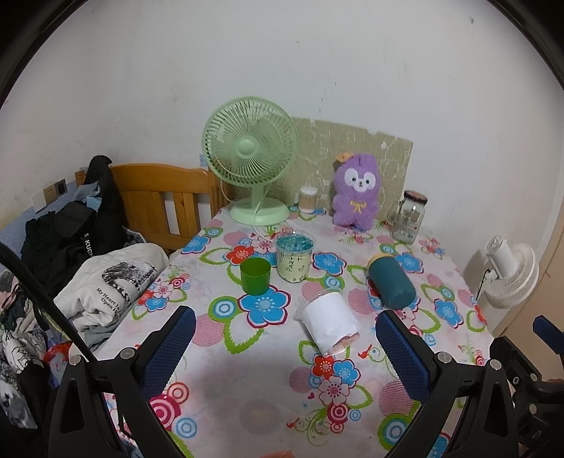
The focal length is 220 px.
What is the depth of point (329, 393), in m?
0.223
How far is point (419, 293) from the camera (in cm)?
38.6
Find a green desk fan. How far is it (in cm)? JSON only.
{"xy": [249, 140], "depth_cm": 41.5}
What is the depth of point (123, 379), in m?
0.047
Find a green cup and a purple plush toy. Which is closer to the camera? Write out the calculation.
Green cup: at (255, 269), depth ≈ 37.4 cm
Purple plush toy: at (357, 181), depth ≈ 55.7 cm
Depths: 37.4 < 55.7
Closer: green cup
